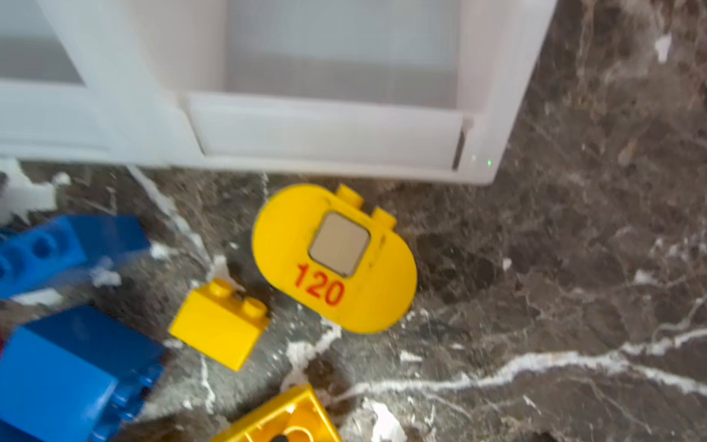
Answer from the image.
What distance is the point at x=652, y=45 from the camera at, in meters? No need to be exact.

0.17m

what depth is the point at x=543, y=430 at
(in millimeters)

173mm

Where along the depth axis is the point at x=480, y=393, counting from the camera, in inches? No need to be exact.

7in

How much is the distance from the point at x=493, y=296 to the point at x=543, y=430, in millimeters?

66mm

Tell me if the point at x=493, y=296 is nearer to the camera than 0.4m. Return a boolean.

true

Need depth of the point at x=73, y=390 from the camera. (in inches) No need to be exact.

6in

